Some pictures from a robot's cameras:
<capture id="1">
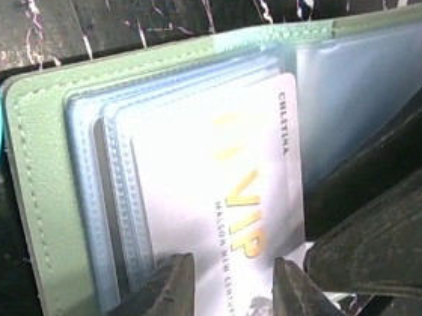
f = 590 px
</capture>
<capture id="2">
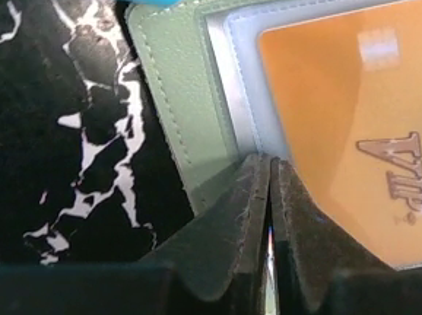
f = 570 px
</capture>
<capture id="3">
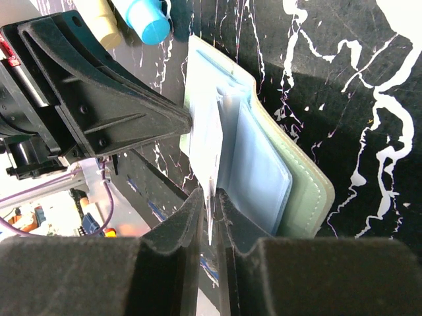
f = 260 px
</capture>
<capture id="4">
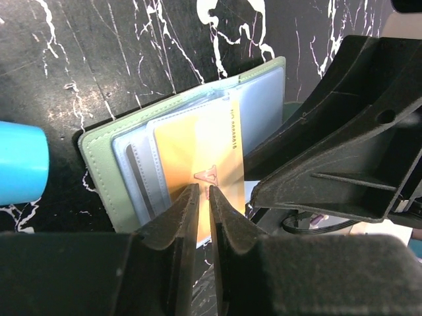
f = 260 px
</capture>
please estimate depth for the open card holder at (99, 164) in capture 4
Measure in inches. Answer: 4.5 inches
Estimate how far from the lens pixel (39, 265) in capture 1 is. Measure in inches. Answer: 5.1 inches
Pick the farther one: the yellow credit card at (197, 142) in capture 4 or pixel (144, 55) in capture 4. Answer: The yellow credit card at (197, 142) in capture 4
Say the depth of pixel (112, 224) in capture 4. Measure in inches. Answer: 5.1 inches
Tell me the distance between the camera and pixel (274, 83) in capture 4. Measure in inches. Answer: 7.4 inches
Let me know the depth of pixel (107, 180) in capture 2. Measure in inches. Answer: 5.4 inches
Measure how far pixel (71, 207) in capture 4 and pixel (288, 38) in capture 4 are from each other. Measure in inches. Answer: 7.9 inches
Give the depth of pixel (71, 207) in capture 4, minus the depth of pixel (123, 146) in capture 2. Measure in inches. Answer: -0.9 inches
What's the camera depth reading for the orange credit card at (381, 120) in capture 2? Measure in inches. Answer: 5.3 inches
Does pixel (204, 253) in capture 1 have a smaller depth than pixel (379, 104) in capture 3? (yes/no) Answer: No
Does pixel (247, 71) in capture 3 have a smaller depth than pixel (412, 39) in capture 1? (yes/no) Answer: Yes
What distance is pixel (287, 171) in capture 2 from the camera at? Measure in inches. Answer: 5.0 inches
